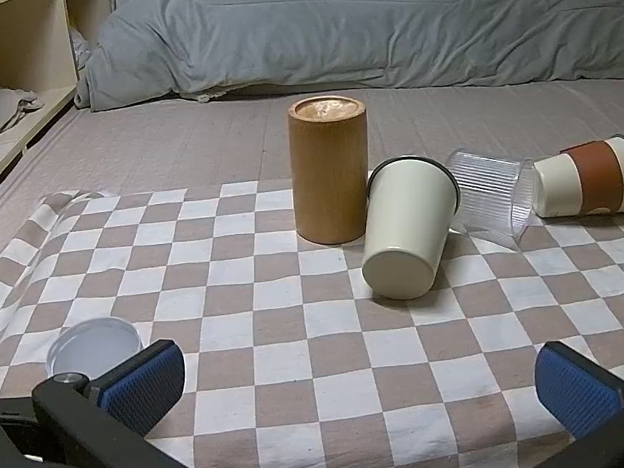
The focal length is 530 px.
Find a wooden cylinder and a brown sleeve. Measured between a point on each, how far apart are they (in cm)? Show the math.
Wooden cylinder: pixel (326, 180), depth ≈ 45.4 cm
Brown sleeve: pixel (589, 176), depth ≈ 47.4 cm
Offset across the image ≈ 24.7 cm
Depth offset = 47.4 - 45.4 = 2.0 cm
Distance = √(offset across the image² + depth offset²) = √(24.7² + 2.0²) = 24.8 cm
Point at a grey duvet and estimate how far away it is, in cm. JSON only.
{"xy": [431, 7], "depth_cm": 111.4}
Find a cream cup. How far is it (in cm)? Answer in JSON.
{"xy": [406, 228], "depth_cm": 40.1}
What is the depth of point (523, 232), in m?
0.49
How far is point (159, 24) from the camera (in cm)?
99.6
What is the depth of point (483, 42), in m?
1.12
